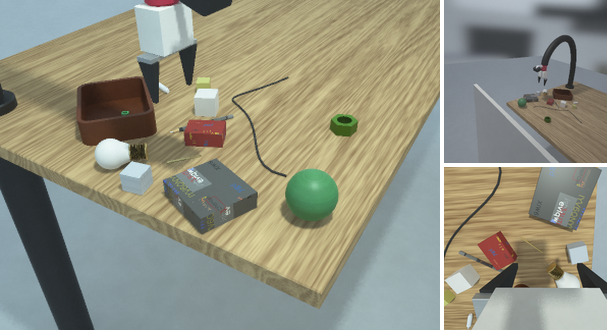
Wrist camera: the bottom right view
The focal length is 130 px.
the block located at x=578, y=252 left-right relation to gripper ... right
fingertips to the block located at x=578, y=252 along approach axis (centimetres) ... 10.2
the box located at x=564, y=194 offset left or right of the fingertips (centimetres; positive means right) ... 2.6
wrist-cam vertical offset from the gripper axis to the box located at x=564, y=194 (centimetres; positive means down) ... -7.2
